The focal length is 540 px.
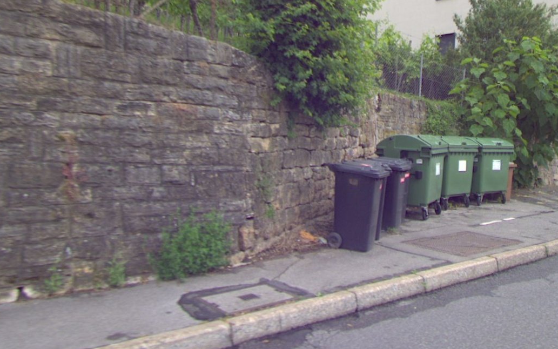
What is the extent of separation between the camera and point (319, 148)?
786cm

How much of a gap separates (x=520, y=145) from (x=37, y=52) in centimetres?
1303

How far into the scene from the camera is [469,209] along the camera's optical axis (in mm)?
10474

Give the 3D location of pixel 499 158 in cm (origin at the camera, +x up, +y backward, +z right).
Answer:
(33, -1158, 492)

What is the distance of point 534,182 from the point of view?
15.0m

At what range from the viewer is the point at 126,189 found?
17.4 ft

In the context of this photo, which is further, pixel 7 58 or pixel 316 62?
pixel 316 62

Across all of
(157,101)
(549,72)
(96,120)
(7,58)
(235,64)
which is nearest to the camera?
(7,58)

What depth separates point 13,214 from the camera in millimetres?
4684

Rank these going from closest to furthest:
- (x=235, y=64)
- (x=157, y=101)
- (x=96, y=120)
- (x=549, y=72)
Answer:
(x=96, y=120) → (x=157, y=101) → (x=235, y=64) → (x=549, y=72)

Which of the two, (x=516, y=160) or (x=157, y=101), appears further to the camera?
(x=516, y=160)

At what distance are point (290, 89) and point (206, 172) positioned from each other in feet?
5.79

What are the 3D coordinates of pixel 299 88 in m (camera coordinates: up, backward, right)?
(1.09, -7.00, 0.28)

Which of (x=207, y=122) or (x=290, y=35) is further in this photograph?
(x=290, y=35)

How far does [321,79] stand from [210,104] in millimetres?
1717

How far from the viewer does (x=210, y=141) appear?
5933mm

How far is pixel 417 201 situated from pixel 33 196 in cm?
639

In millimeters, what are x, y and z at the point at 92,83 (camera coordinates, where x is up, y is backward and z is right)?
(836, -5194, -1758)

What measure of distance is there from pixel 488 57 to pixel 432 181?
6.48m

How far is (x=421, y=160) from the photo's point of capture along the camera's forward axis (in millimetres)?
9190

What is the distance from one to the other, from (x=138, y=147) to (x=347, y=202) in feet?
8.80

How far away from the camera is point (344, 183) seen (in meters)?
6.76

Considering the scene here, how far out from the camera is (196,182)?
18.9 feet
